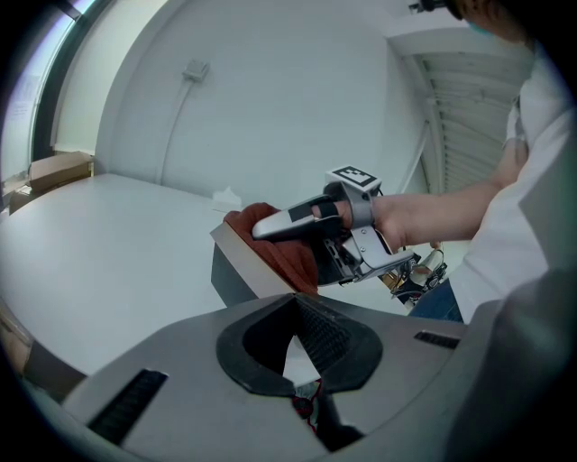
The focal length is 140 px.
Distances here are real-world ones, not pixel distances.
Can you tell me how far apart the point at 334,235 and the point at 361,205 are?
5.7cm

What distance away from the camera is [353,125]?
0.67m

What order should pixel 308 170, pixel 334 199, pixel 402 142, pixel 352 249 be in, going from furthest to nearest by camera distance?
pixel 402 142
pixel 308 170
pixel 334 199
pixel 352 249

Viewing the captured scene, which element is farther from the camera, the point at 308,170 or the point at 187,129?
the point at 308,170

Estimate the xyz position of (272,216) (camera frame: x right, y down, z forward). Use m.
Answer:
(-0.020, -0.017, 0.156)

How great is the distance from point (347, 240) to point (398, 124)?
1.41 metres

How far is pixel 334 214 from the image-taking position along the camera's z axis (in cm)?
15.3

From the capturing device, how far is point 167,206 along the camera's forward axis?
0.32 m

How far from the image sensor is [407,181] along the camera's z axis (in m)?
1.26

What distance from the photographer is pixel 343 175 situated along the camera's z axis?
0.17 meters

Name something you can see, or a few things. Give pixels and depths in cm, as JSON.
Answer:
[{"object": "cloth", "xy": [280, 251], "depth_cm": 14.4}]

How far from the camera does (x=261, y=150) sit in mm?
554

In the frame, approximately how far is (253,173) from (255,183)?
4.8 cm

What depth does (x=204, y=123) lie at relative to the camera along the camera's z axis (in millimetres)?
403

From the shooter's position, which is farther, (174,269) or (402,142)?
(402,142)

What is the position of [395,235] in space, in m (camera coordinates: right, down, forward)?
(0.123, 0.005, 0.136)

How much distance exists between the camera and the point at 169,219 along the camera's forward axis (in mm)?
283

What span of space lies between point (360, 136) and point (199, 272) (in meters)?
1.05
